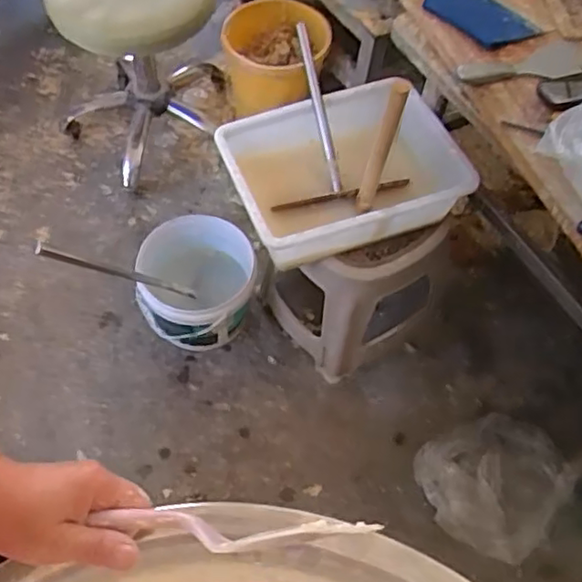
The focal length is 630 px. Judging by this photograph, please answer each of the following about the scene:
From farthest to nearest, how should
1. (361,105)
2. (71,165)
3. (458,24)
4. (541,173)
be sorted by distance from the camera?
(71,165), (361,105), (458,24), (541,173)

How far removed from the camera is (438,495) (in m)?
1.107

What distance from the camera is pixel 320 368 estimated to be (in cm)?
128.2

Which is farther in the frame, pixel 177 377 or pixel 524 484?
pixel 177 377

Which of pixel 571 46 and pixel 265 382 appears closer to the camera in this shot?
pixel 571 46

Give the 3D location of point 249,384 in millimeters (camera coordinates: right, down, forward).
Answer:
(-83, 186, 1256)

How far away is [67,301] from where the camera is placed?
135.7cm

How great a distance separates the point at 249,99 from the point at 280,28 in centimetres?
23.4

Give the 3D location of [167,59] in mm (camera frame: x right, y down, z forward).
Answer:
(-346, -646, 1756)

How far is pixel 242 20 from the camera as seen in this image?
144.3 centimetres

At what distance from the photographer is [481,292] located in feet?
4.497

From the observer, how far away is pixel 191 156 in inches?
61.08

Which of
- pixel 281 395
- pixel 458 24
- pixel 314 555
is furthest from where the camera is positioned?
pixel 281 395

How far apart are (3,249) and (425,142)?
0.969m

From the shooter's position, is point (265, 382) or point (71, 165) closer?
point (265, 382)

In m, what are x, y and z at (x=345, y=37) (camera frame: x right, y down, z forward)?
(0.116, -0.546, 1.384)

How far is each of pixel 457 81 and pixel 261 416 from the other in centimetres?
67.3

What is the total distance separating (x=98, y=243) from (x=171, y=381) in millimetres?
393

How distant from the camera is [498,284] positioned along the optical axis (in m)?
1.358

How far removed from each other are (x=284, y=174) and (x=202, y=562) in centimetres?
85.8

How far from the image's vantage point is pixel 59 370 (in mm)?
1268

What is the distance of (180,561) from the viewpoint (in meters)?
0.441

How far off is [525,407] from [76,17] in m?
1.141
